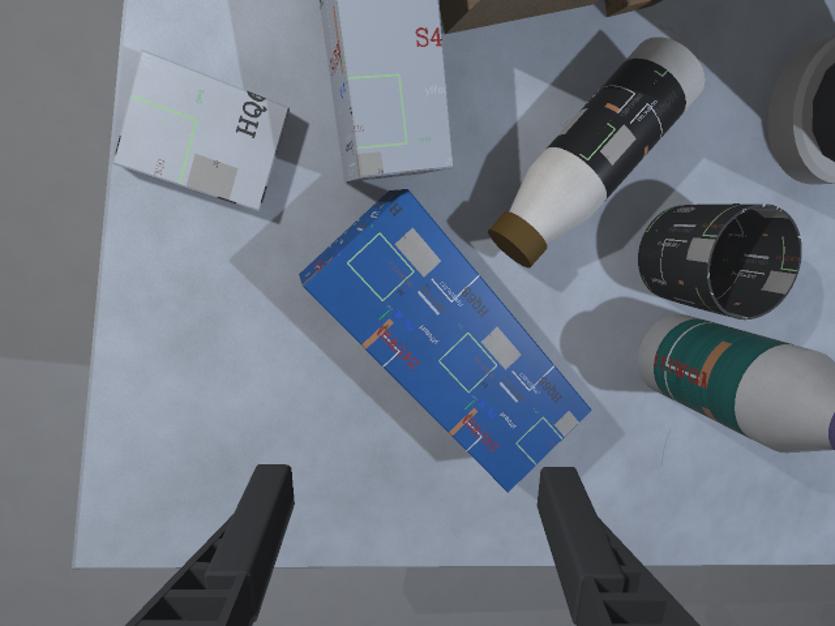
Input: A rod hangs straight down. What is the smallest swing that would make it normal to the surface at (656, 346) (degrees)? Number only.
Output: 89
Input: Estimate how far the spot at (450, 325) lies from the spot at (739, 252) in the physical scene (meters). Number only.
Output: 0.199
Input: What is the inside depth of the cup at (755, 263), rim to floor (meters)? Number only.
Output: 0.050
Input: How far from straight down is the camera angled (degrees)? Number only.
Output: 19
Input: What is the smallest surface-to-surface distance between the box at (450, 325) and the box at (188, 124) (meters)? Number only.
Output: 0.036
